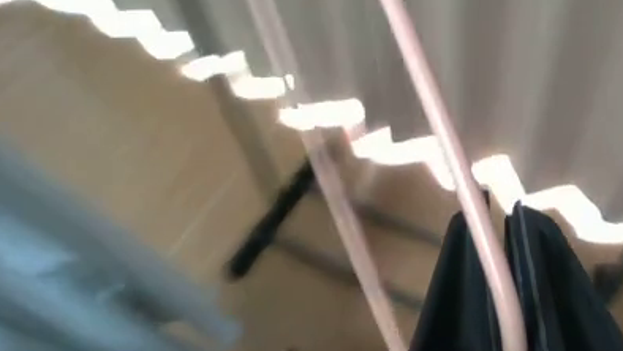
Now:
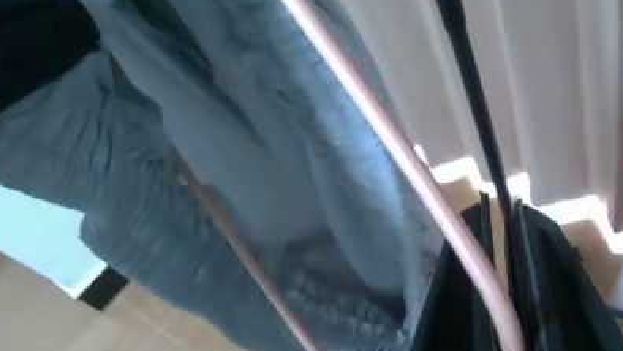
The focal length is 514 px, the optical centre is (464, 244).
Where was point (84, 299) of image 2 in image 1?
out of view
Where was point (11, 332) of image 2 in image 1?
out of view
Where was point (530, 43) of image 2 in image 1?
out of view
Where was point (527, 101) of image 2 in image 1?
out of view
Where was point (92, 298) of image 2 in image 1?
out of view
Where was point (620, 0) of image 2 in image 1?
out of view
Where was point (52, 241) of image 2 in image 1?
out of view
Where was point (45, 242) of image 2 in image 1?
out of view
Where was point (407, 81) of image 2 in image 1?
out of view
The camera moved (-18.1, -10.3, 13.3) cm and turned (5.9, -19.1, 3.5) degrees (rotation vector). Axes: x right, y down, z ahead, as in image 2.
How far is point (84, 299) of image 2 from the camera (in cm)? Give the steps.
Match in image 1: out of view, so can't triangulate
Depth ~ 153.8 cm
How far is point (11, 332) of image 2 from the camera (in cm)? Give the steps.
Match in image 1: out of view, so can't triangulate
Depth ~ 166.8 cm
